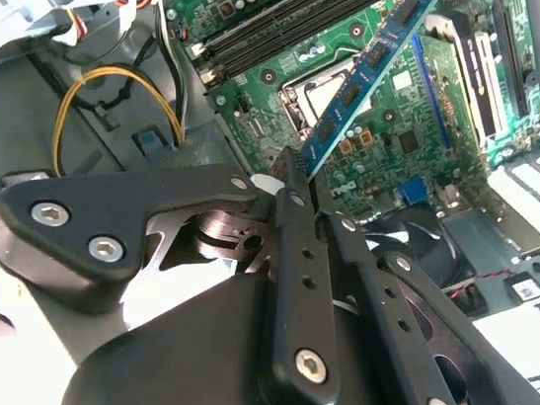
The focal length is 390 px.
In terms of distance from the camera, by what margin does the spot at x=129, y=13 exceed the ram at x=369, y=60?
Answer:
7.4 cm
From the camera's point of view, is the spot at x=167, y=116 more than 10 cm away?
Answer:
Yes
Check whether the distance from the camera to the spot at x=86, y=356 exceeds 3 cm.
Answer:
Yes
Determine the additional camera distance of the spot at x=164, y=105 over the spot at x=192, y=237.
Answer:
18.3 cm
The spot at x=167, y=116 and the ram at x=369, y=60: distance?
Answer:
19.8 cm
